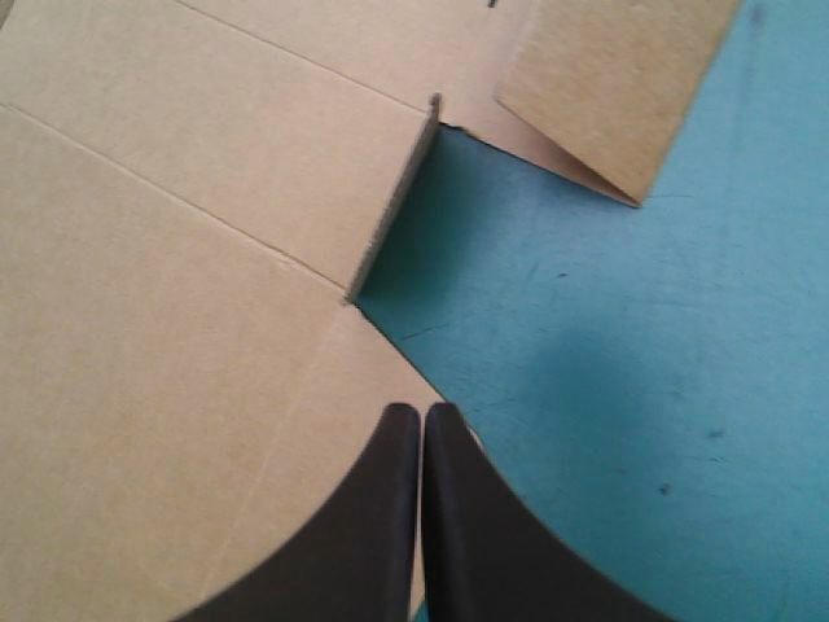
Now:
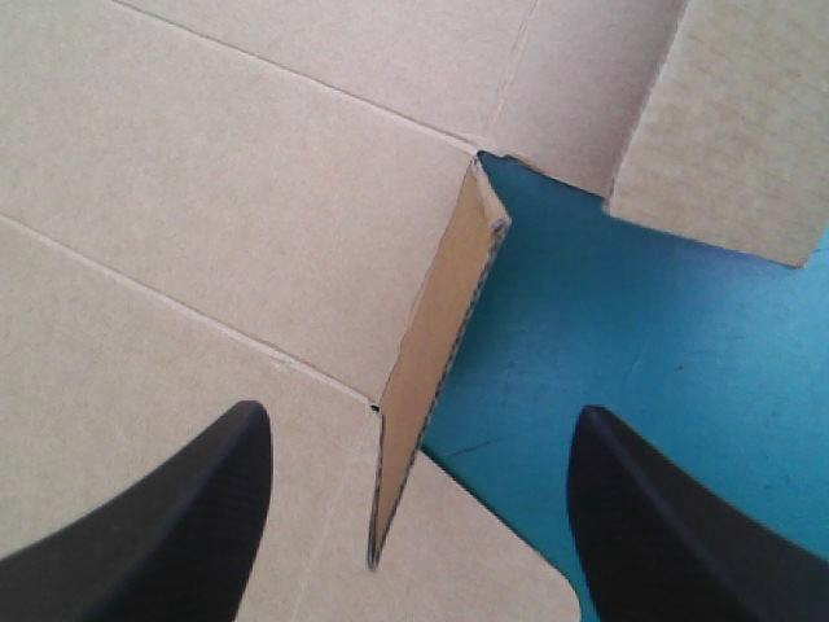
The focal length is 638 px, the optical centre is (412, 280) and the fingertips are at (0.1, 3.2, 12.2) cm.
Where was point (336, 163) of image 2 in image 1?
[342, 126]
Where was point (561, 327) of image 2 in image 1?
[485, 244]
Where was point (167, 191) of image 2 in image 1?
[221, 139]
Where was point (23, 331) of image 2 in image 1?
[89, 235]
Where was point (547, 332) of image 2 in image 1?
[476, 247]
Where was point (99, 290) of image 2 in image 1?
[156, 206]
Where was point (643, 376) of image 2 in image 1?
[538, 280]
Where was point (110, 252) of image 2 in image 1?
[170, 179]
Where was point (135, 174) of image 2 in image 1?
[199, 126]
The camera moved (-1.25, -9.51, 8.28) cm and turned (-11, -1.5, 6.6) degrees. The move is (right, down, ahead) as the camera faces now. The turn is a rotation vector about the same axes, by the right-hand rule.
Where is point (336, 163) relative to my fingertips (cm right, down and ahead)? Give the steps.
In image 1: (342, 126)
Lens distortion: small
With the camera's turn undone = (342, 126) rotated by (11, 1.5, -6.6) degrees = (329, -2)
Disparity in y = -2 - 163 = -165 px
Pixels from centre = -2 - 280 = -282 px
Depth = (focal length × move down - pixels from centre × move ahead) / disparity = (638 × (-9.51) - (-282) × 8.28) / (-165) = (-6067.38 - (-2334.96)) / (-165) = -3732.42 / (-165) = 22.6 cm
Right of the camera = (x - centre x) × depth / focal length = (336 - 412) × 22.6 / 638 = -2.7 cm
Down from the camera = (y - centre y) × depth / focal length = (163 - 280) × 22.6 / 638 = -4.1 cm
From the fingertips = (right, down, depth) - fingertips = (-2.7, -4.1, 22.6) - (0.1, 3.2, 12.2) = (-2.8, -7.3, 10.4) cm
Is that point where the fingertips would close? no
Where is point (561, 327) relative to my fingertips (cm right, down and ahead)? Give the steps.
In image 1: (485, 244)
Lens distortion: small
With the camera's turn undone = (485, 244) rotated by (11, 1.5, -6.6) degrees = (493, 109)
Disparity in y = 109 - 327 = -218 px
Pixels from centre = 109 - 280 = -171 px
Depth = (focal length × move down - pixels from centre × move ahead) / disparity = (638 × (-9.51) - (-171) × 8.28) / (-218) = (-6067.38 - (-1415.88)) / (-218) = -4651.5 / (-218) = 21.3 cm
Right of the camera = (x - centre x) × depth / focal length = (561 - 412) × 21.3 / 638 = 5.0 cm
Down from the camera = (y - centre y) × depth / focal length = (327 - 280) × 21.3 / 638 = 1.6 cm
From the fingertips = (right, down, depth) - fingertips = (5.0, 1.6, 21.3) - (0.1, 3.2, 12.2) = (4.9, -1.6, 9.1) cm
Is that point where the fingertips would close? no
